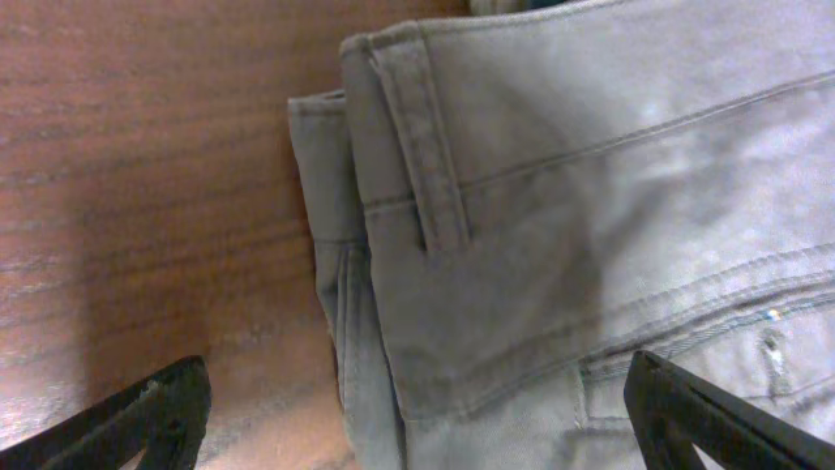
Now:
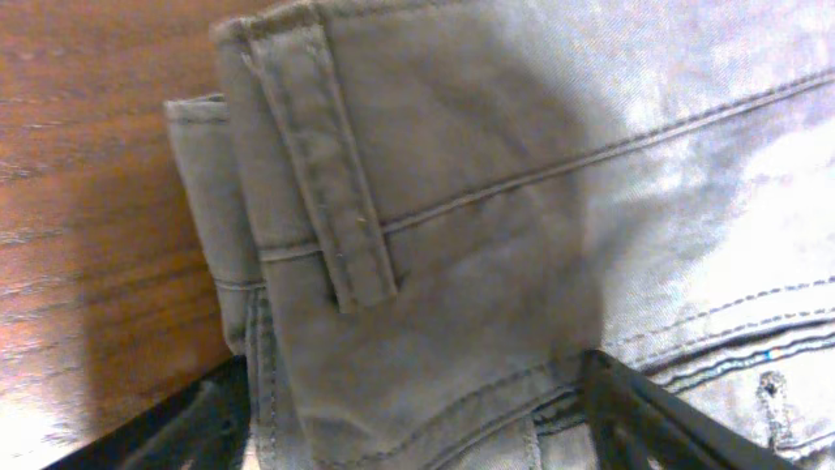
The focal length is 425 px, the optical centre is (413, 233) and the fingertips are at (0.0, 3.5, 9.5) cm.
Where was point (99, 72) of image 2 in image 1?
[234, 79]
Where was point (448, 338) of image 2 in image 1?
[509, 285]
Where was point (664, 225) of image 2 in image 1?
[677, 197]
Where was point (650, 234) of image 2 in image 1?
[666, 204]
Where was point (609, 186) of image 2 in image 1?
[631, 165]
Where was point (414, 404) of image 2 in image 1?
[479, 340]
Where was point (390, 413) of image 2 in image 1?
[460, 346]
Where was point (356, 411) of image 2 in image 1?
[432, 342]
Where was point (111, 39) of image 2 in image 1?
[243, 55]
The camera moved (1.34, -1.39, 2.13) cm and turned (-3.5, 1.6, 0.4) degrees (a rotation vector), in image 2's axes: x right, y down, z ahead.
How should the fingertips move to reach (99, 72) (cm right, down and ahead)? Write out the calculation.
In image 1: (234, 79)
Lens distortion: small
Corrected for the turn = (234, 79) rotated by (3.5, -1.6, -0.4) degrees = (214, 48)
Shift in x = 214 - 99 = 115 px
Pixels from centre = 214 - 413 = -199 px
Depth = (focal length × move right - pixels from centre × move ahead) / shift = (425 × 1.34 - (-199) × 2.13) / 115 = (569.5 - (-423.87)) / 115 = 993.37 / 115 = 8.6 cm
Right of the camera = (x - centre x) × depth / focal length = (99 - 413) × 8.6 / 425 = -6.4 cm
Down from the camera = (y - centre y) × depth / focal length = (72 - 233) × 8.6 / 425 = -3.3 cm
From the fingertips = (right, down, depth) - fingertips = (-6.4, -3.3, 8.6) - (0.0, 3.5, 9.5) = (-6.4, -6.8, -0.9) cm
Between the fingers? no
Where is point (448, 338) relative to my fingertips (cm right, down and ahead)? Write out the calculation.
In image 1: (509, 285)
Lens distortion: small
Corrected for the turn = (509, 285) rotated by (3.5, -1.6, -0.4) degrees = (496, 258)
Shift in y = 258 - 338 = -80 px
Pixels from centre = 258 - 233 = 25 px
Depth = (focal length × move down - pixels from centre × move ahead) / shift = (425 × (-1.39) - 25 × 2.13) / (-80) = (-590.75 - 53.25) / (-80) = -644 / (-80) = 8.1 cm
Right of the camera = (x - centre x) × depth / focal length = (448 - 413) × 8.1 / 425 = 0.7 cm
Down from the camera = (y - centre y) × depth / focal length = (338 - 233) × 8.1 / 425 = 2.0 cm
From the fingertips = (right, down, depth) - fingertips = (0.7, 2.0, 8.1) - (0.0, 3.5, 9.5) = (0.7, -1.5, -1.4) cm
Between the fingers? no
